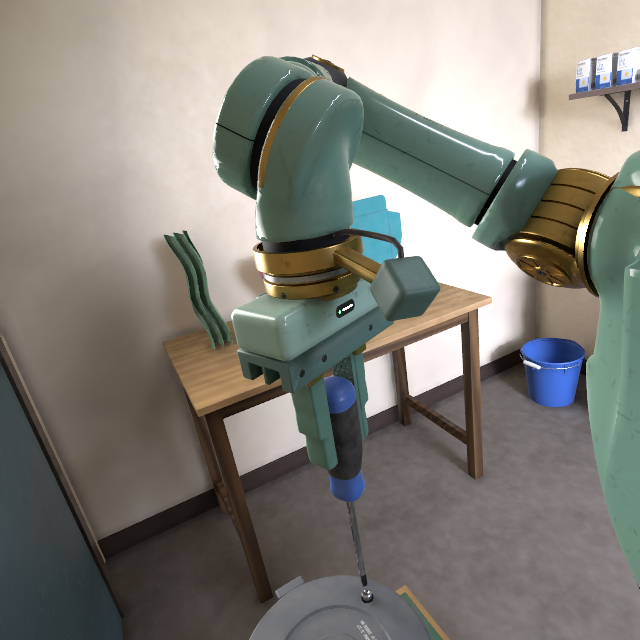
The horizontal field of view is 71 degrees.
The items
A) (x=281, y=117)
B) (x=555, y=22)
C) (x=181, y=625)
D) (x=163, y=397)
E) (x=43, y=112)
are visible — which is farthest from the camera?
(x=555, y=22)

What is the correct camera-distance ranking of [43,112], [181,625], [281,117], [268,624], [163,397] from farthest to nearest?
[163,397] > [181,625] > [43,112] > [268,624] > [281,117]

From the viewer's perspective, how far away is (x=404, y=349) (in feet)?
6.985

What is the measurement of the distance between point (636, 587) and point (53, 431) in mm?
1950

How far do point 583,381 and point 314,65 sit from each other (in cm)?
247.4

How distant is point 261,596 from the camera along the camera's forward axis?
1.495 m

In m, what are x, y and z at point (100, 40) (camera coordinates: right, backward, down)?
(-0.659, -1.355, -0.840)

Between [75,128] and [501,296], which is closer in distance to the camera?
[75,128]

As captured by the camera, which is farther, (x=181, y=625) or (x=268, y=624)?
(x=181, y=625)

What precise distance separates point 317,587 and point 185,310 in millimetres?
1393

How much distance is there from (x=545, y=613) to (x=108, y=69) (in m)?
2.100

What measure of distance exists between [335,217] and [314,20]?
67.00 inches

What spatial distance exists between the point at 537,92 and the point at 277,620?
2.500m

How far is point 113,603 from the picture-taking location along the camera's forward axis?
149.7cm

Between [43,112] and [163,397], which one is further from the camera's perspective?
[163,397]

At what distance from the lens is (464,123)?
203.6cm

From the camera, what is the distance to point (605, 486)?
45.8cm

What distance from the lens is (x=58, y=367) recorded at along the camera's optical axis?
153.8 cm

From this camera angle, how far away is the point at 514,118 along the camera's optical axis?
216.1cm

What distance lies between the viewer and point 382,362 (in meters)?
2.186

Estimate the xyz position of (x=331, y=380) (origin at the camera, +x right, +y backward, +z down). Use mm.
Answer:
(8, -326, 44)

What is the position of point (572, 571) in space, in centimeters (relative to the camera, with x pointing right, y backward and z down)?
(80.6, -143.9, 80.2)

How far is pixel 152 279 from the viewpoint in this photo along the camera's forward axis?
5.256 feet
